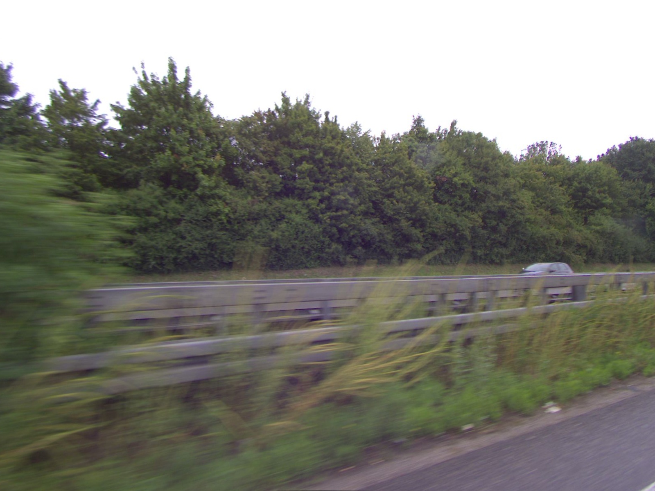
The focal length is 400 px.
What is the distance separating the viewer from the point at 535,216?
46336 millimetres

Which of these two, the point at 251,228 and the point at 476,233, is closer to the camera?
the point at 251,228

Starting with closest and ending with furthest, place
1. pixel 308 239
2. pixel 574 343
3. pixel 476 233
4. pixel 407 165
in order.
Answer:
pixel 574 343 < pixel 308 239 < pixel 407 165 < pixel 476 233

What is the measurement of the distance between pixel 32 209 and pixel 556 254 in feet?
169

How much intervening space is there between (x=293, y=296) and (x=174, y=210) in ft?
74.7

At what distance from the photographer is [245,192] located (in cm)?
2840

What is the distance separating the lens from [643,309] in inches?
248

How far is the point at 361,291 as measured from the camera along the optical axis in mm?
4145

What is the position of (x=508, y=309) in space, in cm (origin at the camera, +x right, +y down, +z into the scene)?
(217, 74, 483)

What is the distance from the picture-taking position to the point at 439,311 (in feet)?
14.9

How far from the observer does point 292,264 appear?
29.5 m

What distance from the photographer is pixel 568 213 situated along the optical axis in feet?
173

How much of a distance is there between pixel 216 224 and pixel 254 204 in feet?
9.06

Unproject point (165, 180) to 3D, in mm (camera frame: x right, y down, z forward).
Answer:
(-11315, -4375, 28122)

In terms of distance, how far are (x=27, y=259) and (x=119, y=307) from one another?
69 cm

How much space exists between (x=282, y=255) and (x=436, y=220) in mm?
15401

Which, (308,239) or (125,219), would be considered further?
(308,239)

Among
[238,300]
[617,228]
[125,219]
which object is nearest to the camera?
[238,300]

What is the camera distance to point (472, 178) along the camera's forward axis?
40.5 metres

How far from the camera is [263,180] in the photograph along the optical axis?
2845 centimetres

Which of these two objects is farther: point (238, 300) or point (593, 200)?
point (593, 200)

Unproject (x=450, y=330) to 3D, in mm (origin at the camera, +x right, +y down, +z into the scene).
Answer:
(1423, 950, 4666)

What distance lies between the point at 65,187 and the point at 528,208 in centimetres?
4285
